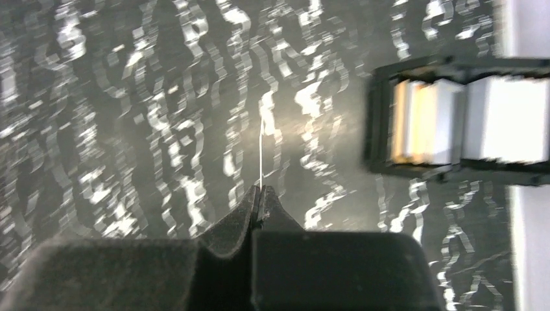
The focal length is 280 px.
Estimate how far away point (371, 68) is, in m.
0.348
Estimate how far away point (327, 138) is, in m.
0.355
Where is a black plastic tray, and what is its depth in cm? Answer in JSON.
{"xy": [463, 70], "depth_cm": 27.9}
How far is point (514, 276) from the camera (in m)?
0.351
